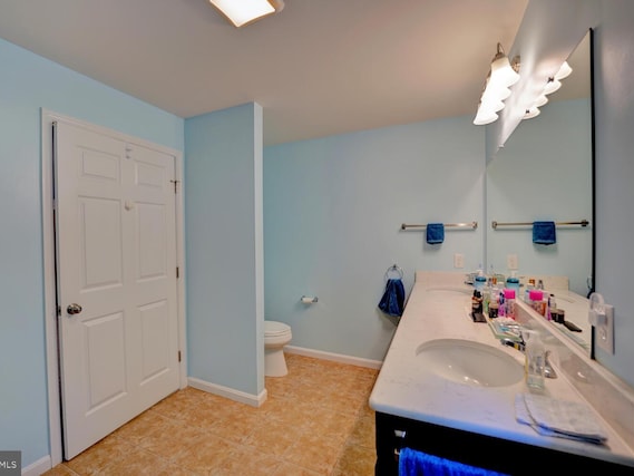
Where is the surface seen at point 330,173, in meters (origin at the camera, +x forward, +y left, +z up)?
(2.96, -0.13, 0.66)

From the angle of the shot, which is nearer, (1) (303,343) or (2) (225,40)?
(2) (225,40)

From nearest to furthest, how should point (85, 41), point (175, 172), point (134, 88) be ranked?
point (85, 41)
point (134, 88)
point (175, 172)

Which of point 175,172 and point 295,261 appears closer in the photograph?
point 175,172

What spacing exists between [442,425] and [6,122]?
89.6 inches

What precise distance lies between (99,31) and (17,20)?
1.09ft

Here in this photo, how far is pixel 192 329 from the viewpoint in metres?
2.41

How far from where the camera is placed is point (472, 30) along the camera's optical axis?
1.45 m

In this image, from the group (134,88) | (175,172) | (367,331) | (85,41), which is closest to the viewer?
(85,41)

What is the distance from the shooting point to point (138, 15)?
4.14 feet

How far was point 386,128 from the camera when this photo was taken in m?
2.76

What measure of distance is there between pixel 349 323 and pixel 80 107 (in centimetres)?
271

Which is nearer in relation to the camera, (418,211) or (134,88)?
(134,88)

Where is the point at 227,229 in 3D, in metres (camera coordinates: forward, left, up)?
(2.26, 0.71, 0.07)

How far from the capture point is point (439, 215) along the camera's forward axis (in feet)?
8.58

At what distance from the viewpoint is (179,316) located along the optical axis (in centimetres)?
236

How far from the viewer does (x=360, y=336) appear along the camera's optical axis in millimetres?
2869

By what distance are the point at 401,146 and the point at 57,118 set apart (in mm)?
2537

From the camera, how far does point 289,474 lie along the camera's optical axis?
5.10ft

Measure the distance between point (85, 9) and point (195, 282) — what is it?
181cm

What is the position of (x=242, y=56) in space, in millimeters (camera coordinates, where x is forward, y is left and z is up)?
(1597, 421, 1015)

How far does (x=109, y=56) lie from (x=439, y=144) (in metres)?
2.47

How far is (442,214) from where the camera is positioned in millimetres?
2605
